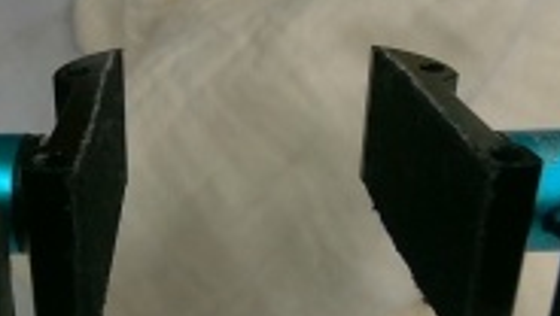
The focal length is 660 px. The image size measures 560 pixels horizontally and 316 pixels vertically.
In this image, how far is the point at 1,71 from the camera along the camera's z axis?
8.41 inches

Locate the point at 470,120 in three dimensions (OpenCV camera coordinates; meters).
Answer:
(0.023, -0.005, 0.085)

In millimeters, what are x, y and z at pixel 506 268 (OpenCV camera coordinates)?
(25, 12, 81)

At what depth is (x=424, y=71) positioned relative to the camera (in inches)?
3.83

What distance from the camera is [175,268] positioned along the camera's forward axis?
16.0 cm

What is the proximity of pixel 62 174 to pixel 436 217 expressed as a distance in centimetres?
4.8

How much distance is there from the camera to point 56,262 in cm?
6.7

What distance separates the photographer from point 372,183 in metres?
0.110

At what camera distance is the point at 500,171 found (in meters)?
0.076

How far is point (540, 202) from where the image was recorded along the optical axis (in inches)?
3.26

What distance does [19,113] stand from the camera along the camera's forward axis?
20.5 centimetres

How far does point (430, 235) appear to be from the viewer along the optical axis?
0.296 feet

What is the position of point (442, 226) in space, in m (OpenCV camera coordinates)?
(0.020, 0.008, 0.087)
